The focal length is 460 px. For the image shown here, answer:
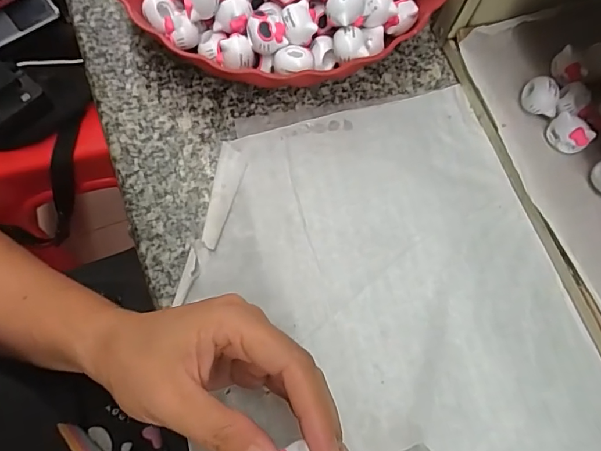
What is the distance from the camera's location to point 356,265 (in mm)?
286

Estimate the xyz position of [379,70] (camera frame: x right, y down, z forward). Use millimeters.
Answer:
(58, -113, 335)

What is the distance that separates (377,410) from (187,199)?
0.567 feet

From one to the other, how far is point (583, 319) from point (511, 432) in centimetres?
8.0

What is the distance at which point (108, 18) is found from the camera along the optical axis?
34.2 centimetres

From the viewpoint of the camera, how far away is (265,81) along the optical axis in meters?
0.28

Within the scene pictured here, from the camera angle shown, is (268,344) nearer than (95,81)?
Yes

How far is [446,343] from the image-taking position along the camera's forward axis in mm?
274

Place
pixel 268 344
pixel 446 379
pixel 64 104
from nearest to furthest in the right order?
pixel 268 344, pixel 446 379, pixel 64 104

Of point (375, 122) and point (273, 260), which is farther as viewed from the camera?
point (375, 122)

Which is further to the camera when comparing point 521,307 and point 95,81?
point 95,81

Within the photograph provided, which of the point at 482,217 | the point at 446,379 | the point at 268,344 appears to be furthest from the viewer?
the point at 482,217

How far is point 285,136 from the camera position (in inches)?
12.19

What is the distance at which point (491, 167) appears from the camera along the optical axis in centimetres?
31.4

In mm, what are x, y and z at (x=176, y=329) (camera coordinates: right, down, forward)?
(-51, 43, 191)

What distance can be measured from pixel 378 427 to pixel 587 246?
6.59 inches

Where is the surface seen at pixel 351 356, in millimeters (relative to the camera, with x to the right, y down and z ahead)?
(30, 76, 267)

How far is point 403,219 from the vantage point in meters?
0.30

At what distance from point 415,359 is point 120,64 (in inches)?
11.09

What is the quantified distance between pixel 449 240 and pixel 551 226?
0.203ft

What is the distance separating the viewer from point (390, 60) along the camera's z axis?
338 millimetres

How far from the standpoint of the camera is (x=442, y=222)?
0.30 meters

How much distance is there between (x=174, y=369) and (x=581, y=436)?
0.23 m
